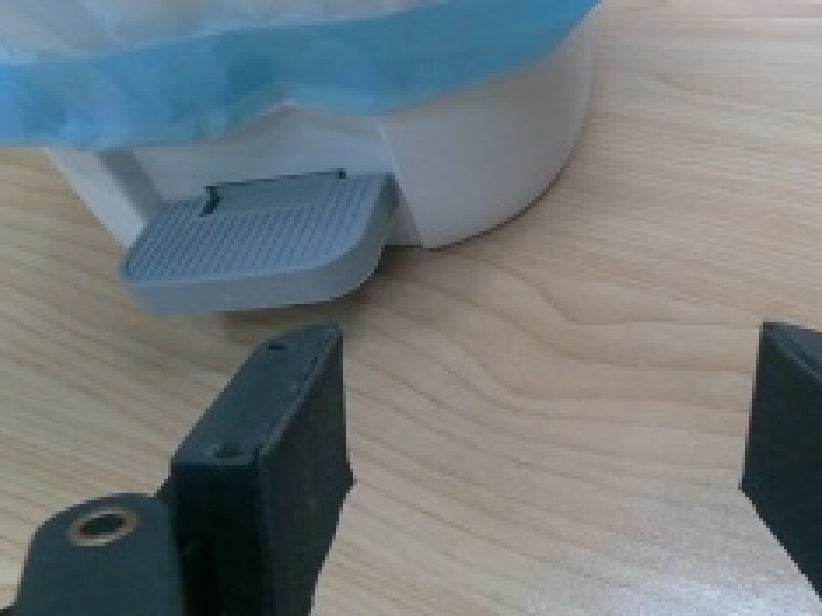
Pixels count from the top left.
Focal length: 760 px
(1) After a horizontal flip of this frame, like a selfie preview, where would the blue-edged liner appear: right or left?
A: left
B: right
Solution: B
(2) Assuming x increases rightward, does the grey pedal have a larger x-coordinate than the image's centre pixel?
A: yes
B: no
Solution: B
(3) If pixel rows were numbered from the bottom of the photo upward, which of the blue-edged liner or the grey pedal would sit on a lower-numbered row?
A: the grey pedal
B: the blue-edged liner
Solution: A
